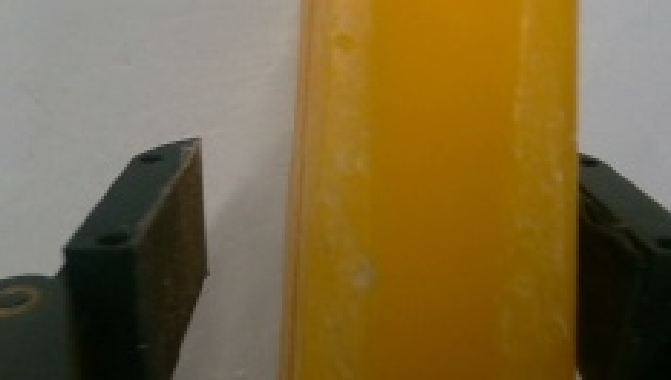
From the camera's viewpoint, the farther of the point at (663, 1) and the point at (617, 292) is the point at (663, 1).
Measured from the camera, the yellow soap bar at (433, 205) is 6.3 centimetres away.
Looking through the camera, the point at (635, 159) is about 14.0 centimetres away.
In the depth comparison of the point at (655, 168) and the point at (421, 197), the closer one is the point at (421, 197).
The point at (70, 320) lies at roughly 7.0 centimetres from the camera.
In camera coordinates, the point at (197, 38) has a depth of 13.4 centimetres.
